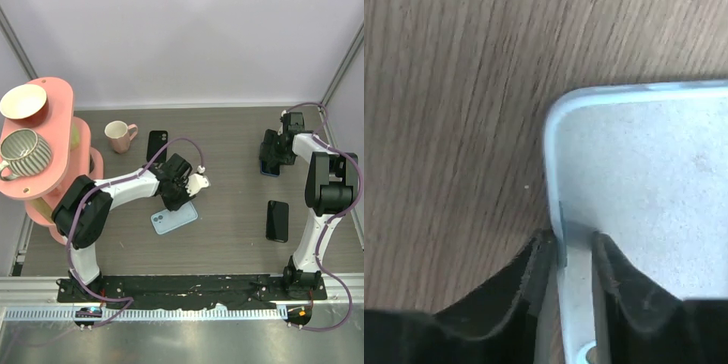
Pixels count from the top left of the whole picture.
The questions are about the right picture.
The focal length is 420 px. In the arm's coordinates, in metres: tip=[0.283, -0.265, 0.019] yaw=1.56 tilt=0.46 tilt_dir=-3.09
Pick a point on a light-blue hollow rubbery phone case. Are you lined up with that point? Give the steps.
Light-blue hollow rubbery phone case: pixel (687, 175)
Where the gripper would land: (572, 234)
Gap right in the picture ≈ 0.039 m
Gap up in the picture ≈ 0.024 m
Picture right, in the arm's axes = (cos(yaw), sin(yaw)) = (cos(1.56), sin(1.56)) = (0.011, 1.000)
Picture up, in the arm's axes = (-sin(yaw), cos(yaw)) = (-1.000, 0.011)
Move = gap right × picture right + gap up × picture up = 0.039 × (0.011, 1.000) + 0.024 × (-1.000, 0.011) = (-0.024, 0.039) m
Target = tip + move = (0.283, -0.265) + (-0.024, 0.039) = (0.259, -0.226) m
Length of the move = √((-0.024)² + 0.039²) = 0.046 m
Lined up (within 0.02 m)? 0.046 ≥ 0.02, so no
